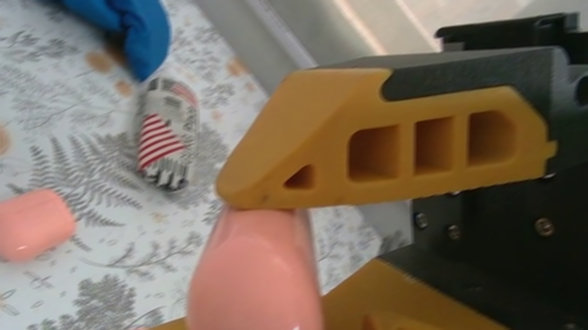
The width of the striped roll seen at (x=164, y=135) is 61 millimetres.
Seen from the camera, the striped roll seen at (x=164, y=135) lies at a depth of 460 millimetres.
